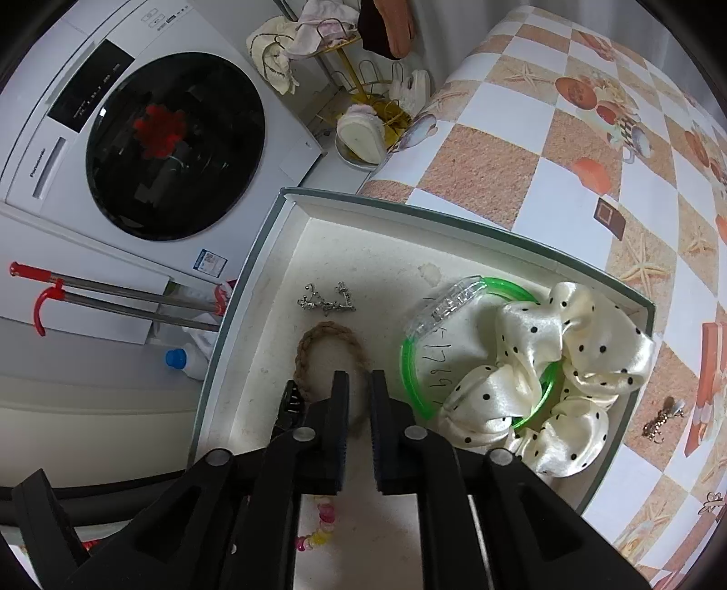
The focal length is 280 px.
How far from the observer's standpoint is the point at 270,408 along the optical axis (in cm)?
16.3

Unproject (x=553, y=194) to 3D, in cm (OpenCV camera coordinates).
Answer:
(11.9, -7.0, 12.8)

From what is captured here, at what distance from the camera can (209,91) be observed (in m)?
0.439

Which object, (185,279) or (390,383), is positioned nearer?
(390,383)

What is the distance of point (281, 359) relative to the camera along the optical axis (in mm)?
166

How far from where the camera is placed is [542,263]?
4.09 inches

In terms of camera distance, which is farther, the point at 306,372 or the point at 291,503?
the point at 306,372

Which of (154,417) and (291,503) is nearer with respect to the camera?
(291,503)

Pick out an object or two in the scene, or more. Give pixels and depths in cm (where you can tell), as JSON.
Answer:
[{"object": "dotted cream scrunchie", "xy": [568, 345], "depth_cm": 8.0}, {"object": "black hair clip", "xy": [289, 404], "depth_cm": 14.2}, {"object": "brown braided ring", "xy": [327, 329]}, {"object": "white tray", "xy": [236, 340], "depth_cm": 15.7}, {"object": "green bangle", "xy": [411, 363]}, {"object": "checkered tablecloth", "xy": [568, 172], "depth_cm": 12.5}]

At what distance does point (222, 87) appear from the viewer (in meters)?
0.459

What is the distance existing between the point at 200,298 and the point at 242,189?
1.198ft

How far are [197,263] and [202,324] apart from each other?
21.2 cm

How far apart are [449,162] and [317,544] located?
259 millimetres

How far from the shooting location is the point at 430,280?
14.2cm

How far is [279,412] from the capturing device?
14.1cm

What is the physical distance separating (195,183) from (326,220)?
2.011ft

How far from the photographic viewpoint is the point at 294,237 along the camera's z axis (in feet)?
0.566

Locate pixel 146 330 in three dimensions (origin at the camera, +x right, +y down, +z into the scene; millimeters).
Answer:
(-634, 63, 672)
